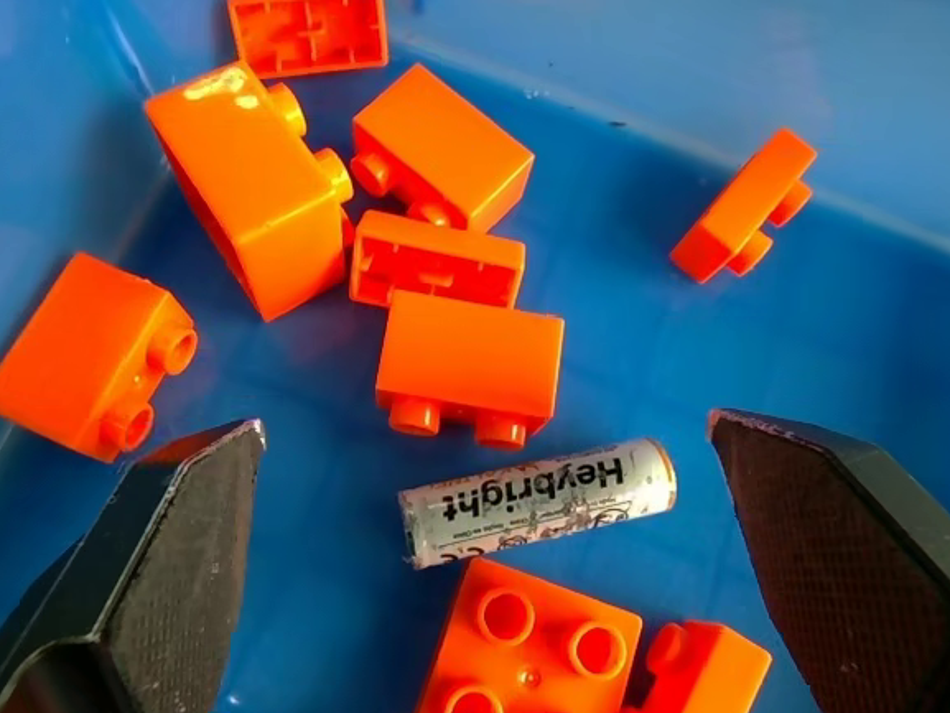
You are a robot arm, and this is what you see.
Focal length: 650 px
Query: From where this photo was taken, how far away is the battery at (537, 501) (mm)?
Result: about 112 millimeters
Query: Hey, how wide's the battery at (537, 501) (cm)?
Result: about 1.3 centimeters
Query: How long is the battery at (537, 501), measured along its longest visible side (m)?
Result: about 0.048 meters
